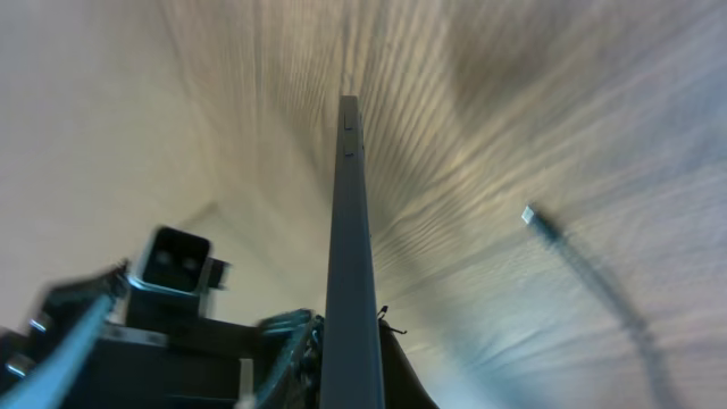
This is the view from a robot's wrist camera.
* **farther from lens, point 142,319 or point 145,126:** point 145,126
* **point 142,319 ↔ point 437,375 distance:** 538 millimeters
* **farther from camera (point 437,375 vs point 304,123):** point 437,375
* **camera-to-point 627,193 distance:** 197 millimeters
* **point 164,348 depth from viewpoint:** 227 millimeters
